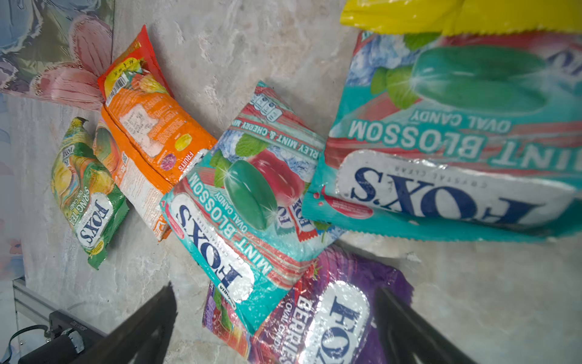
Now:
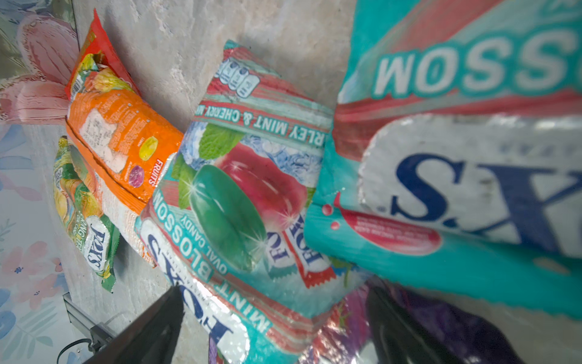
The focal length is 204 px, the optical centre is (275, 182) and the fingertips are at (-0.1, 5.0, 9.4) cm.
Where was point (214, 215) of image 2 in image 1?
[242, 193]
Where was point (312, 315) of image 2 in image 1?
[300, 260]
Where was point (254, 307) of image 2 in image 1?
[262, 255]
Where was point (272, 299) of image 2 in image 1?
[276, 249]
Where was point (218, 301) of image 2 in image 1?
[234, 253]
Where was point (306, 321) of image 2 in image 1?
[296, 264]
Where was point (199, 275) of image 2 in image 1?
[224, 234]
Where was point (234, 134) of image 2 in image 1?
[262, 143]
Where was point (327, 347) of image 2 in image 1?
[305, 288]
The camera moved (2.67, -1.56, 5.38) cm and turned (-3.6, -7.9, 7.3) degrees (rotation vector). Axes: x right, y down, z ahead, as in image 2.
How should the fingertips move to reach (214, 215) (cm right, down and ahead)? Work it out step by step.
Match in image 1: (242, 193)
Lens distortion: small
Corrected for the turn = (242, 193) rotated by (3.6, 7.9, -7.3) degrees = (271, 182)
Shift in x = 271 − 214 = 57 px
Pixels from centre = 271 − 275 = -4 px
Depth = (focal length × move right − pixels from centre × move ahead) ÷ shift = (204 × 2.67 − (-4) × 5.38) ÷ 57 = (544.68 − (-21.52)) ÷ 57 = 566.2 ÷ 57 = 9.9 cm
Right of the camera = (x − centre x) × depth ÷ focal length = (214 − 275) × 9.9 ÷ 204 = -3.0 cm
Down from the camera = (y − centre y) × depth ÷ focal length = (215 − 182) × 9.9 ÷ 204 = 1.6 cm
Offset = (right, down, depth) − fingertips = (-3.0, 1.6, 9.9) − (-0.1, 5.0, 9.4) = (-2.9, -3.4, 0.5) cm
Between the fingers? no
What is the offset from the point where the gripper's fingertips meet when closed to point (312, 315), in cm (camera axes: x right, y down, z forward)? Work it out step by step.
Match in image 1: (300, 260)
Lens distortion: small
Corrected for the turn = (300, 260) rotated by (3.6, 7.9, -7.3) degrees = (337, 242)
Shift in y = 242 − 315 = -73 px
Pixels from centre = 242 − 182 = 60 px
Depth = (focal length × move down − pixels from centre × move ahead) ÷ shift = (204 × (-1.56) − 60 × 5.38) ÷ (-73) = (-318.24 − 322.8) ÷ (-73) = -641.04 ÷ (-73) = 8.8 cm
Right of the camera ≈ 1.6 cm
Down from the camera ≈ 5.4 cm
Offset = (right, down, depth) − fingertips = (1.6, 5.4, 8.8) − (-0.1, 5.0, 9.4) = (1.7, 0.4, -0.6) cm
Between the fingers? yes
